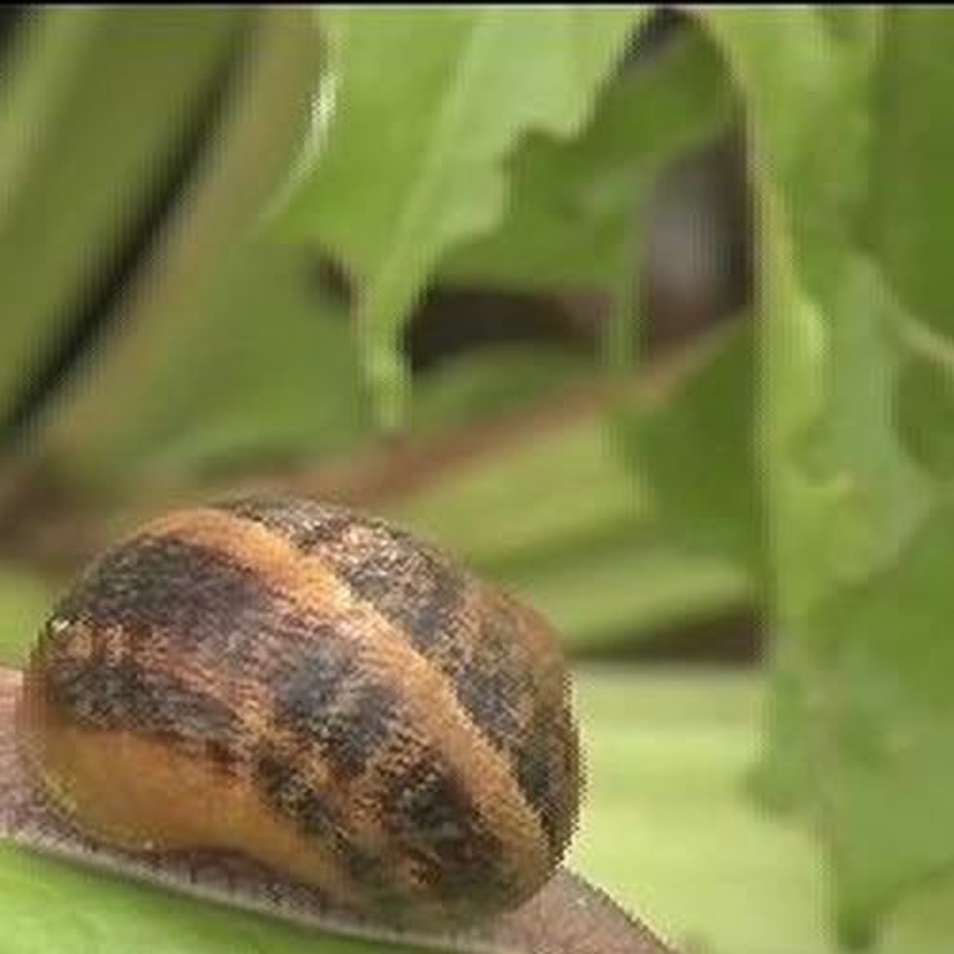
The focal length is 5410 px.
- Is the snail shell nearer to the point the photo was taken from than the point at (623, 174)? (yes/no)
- Yes
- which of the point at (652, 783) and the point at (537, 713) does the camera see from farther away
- The point at (652, 783)
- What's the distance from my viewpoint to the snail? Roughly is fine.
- 29 cm
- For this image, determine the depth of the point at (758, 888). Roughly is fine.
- 38 cm
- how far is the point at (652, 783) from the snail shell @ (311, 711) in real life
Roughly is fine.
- 11 cm
